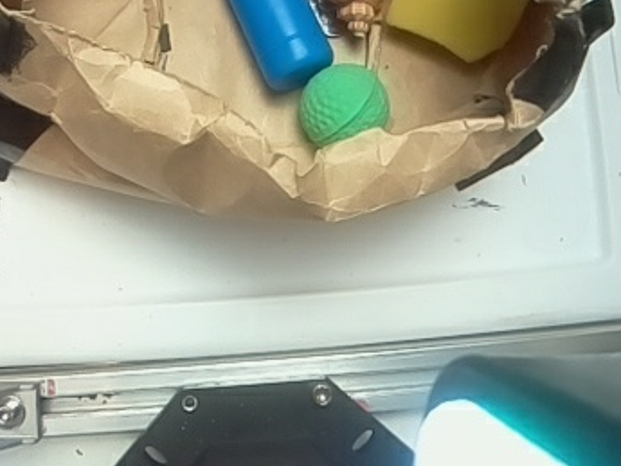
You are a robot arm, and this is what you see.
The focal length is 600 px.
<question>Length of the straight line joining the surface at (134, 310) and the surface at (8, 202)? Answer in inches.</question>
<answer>Straight line: 3.2in.</answer>
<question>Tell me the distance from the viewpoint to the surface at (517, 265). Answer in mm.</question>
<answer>Somewhere near 310mm.</answer>
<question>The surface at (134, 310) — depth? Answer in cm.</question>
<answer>The surface at (134, 310) sits about 27.7cm away.</answer>
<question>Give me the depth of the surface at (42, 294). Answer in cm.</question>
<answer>That's 27.0cm.</answer>
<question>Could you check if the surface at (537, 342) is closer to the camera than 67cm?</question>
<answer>Yes.</answer>
